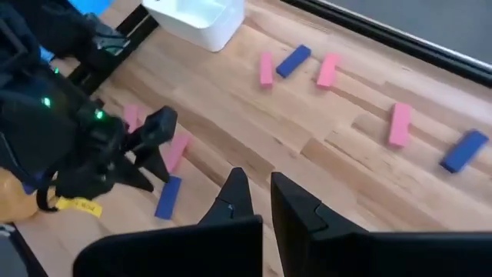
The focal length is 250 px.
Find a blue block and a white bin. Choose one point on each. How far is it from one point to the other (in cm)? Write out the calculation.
Blue block: pixel (301, 53), depth ≈ 49.4 cm
White bin: pixel (207, 31), depth ≈ 48.8 cm
Offset across the image ≈ 18.9 cm
Depth offset = 49.4 − 48.8 = 0.6 cm
Distance = √(offset across the image² + depth offset²) = √(18.9² + 0.6²) = 18.9 cm
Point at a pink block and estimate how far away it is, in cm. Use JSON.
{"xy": [402, 108], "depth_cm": 41.9}
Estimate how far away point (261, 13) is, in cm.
56.7
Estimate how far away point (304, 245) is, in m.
0.068
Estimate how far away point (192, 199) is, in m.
0.446
